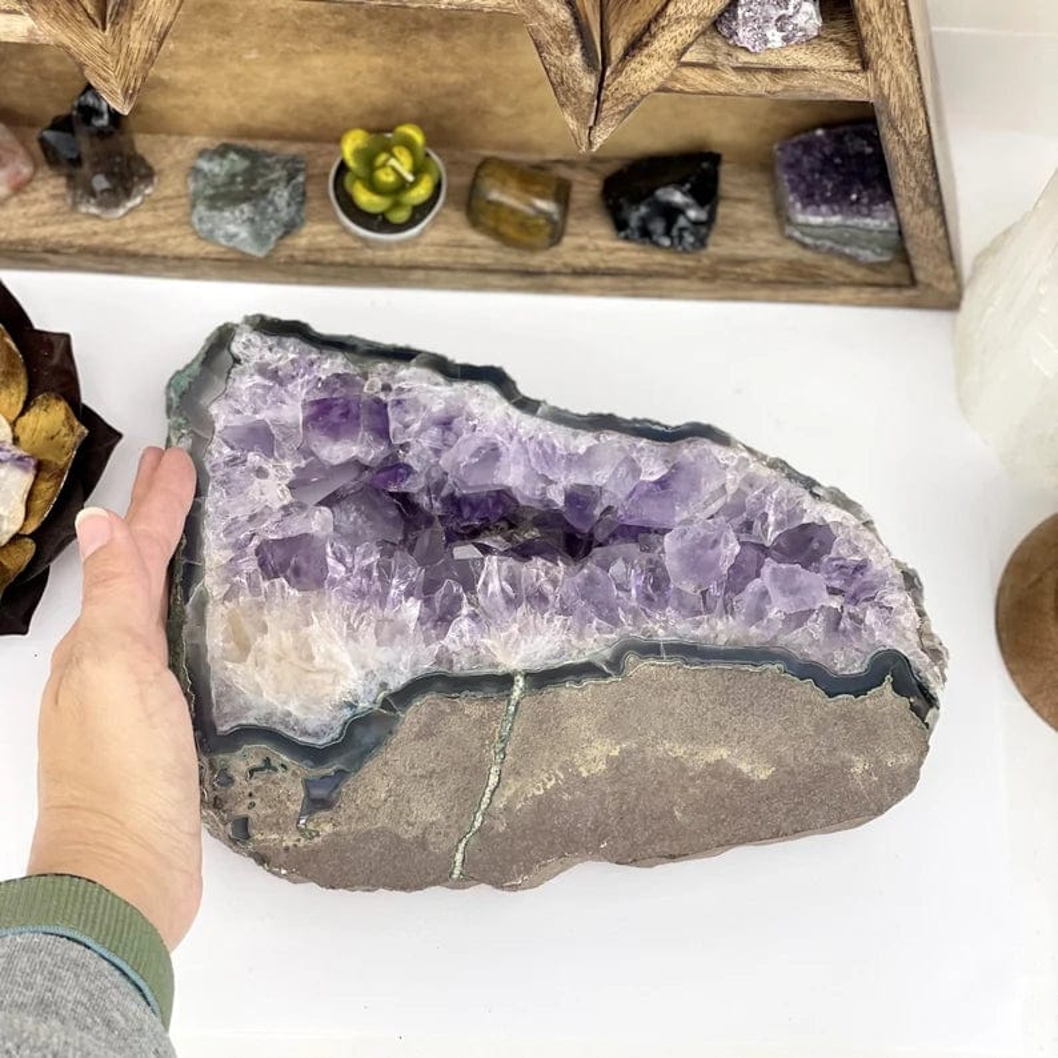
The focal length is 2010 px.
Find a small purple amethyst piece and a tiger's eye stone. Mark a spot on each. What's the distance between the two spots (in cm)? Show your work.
Small purple amethyst piece: pixel (838, 192), depth: about 70.6 cm
Tiger's eye stone: pixel (519, 204), depth: about 70.1 cm
Offset across the image: about 11.2 cm
Depth offset = 70.6 - 70.1 = 0.5 cm
Straight-line distance = sqrt(offset across the image^2 + depth offset^2) = sqrt(11.2^2 + 0.5^2) = 11.2 cm
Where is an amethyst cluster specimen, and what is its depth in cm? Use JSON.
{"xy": [516, 626], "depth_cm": 60.3}
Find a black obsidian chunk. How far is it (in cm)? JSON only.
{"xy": [665, 200], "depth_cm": 71.0}
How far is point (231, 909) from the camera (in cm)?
68.0
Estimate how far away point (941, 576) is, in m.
0.71
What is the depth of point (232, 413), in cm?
63.1
